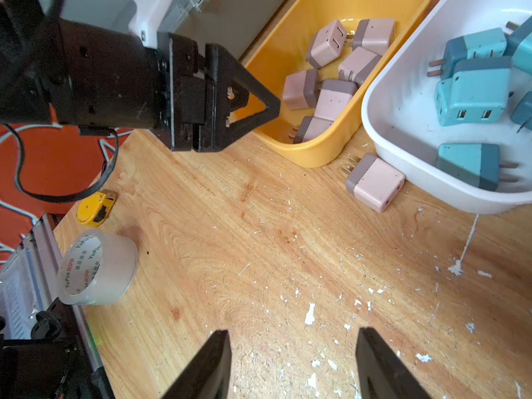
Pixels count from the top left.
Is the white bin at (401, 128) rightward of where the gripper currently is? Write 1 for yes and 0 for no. 1
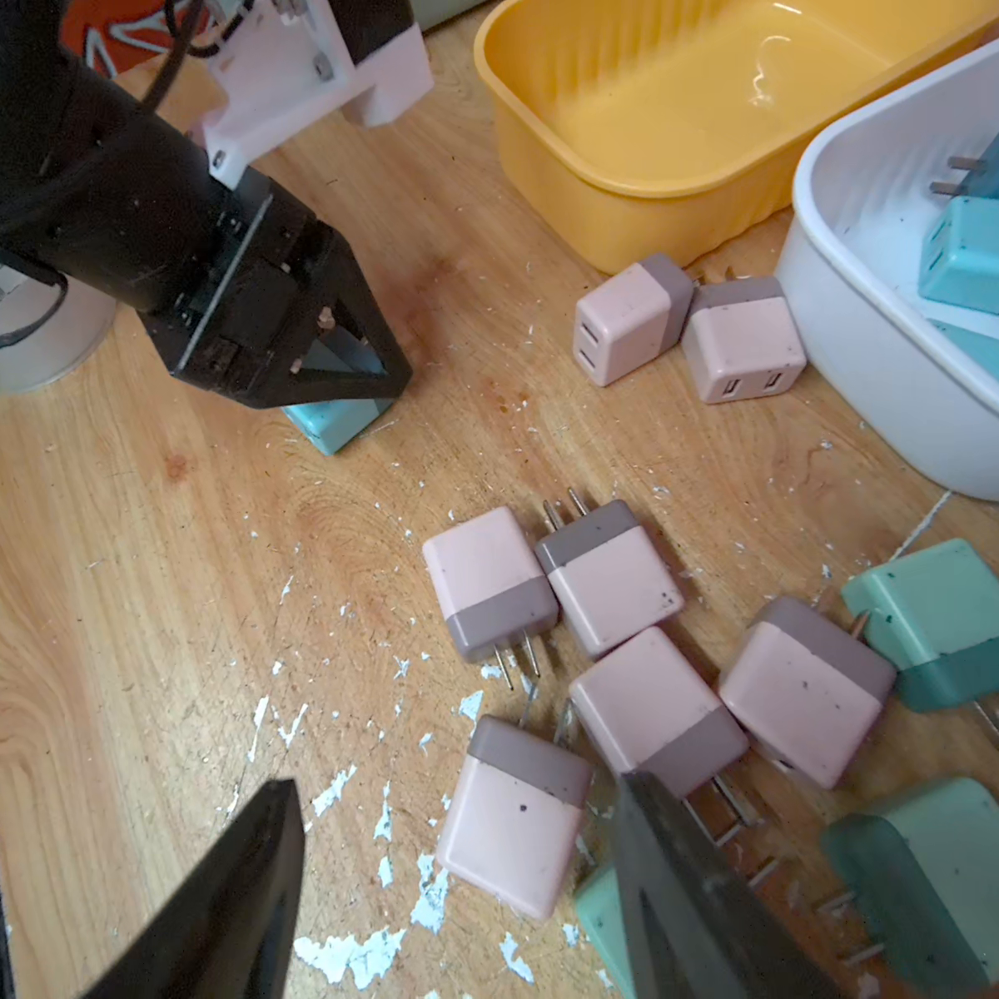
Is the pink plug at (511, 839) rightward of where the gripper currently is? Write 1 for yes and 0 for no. 1
